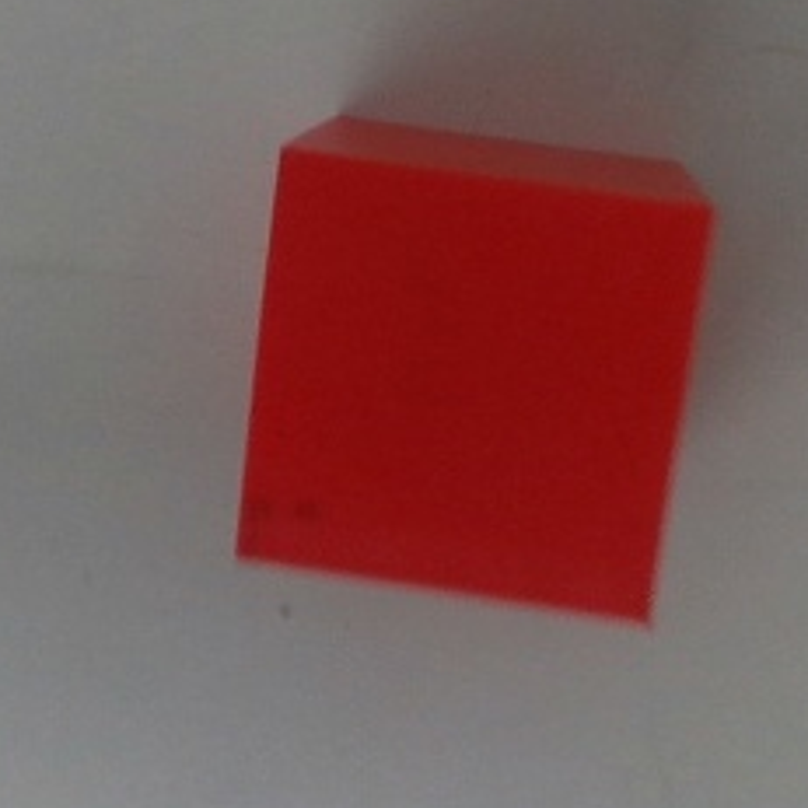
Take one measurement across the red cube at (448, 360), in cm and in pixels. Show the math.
True size: about 4.7 cm
Edges: (261, 333), (683, 395)
Size in pixels = sqrt((683 - 261)^2 + (395 - 333)^2) = 427 px
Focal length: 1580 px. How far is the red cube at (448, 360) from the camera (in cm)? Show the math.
Depth = focal length * true size / size in pixels = 1580 * 4.7 / 427 = 17.4 cm
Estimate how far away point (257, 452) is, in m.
0.180
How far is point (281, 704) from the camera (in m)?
0.235
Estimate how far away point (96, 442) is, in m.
0.232
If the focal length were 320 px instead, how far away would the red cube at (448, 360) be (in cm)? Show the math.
Depth = focal length * true size / size in pixels = 320 * 4.7 / 427 = 3.5 cm
